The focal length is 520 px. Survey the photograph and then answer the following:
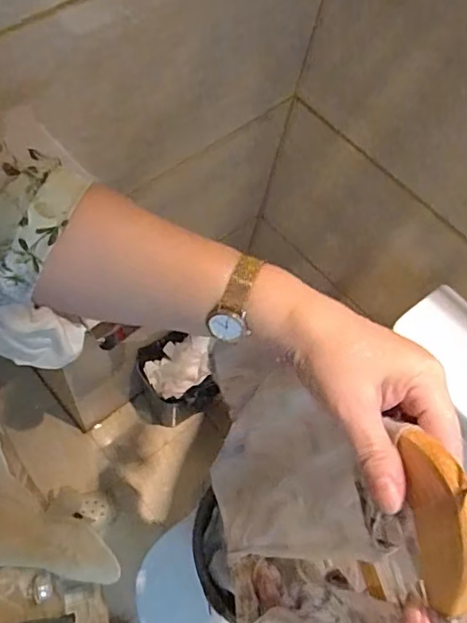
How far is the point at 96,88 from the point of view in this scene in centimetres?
61.7

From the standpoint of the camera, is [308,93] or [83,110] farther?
[308,93]

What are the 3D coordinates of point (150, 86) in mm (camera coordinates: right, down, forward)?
(-108, -280, 699)

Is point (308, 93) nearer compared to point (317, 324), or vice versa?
point (317, 324)

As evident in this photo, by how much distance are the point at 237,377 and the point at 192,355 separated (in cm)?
78.7

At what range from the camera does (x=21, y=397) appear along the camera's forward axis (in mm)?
1458

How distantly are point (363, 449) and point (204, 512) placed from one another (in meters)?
0.626

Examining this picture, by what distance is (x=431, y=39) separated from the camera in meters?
0.777

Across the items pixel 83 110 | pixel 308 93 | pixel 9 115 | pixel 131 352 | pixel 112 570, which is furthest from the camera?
pixel 131 352

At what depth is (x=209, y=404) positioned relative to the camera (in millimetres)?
1482

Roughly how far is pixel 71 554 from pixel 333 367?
17.4 centimetres

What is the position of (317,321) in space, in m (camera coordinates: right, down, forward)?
(0.047, 0.007, 0.311)

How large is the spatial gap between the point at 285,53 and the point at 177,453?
1.002 metres

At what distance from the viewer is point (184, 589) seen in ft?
2.866

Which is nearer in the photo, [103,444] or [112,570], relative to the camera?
[112,570]

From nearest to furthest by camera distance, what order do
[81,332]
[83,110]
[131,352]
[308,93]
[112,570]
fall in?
[112,570]
[83,110]
[81,332]
[308,93]
[131,352]

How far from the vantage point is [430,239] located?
0.912m

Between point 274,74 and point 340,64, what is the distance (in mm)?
100

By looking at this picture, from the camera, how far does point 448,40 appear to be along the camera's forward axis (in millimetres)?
765

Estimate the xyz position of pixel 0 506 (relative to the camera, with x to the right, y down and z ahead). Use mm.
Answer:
(-119, 100, 246)

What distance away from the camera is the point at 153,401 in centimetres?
148.7

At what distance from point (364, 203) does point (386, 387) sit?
71.3 centimetres

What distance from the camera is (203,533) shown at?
0.839m
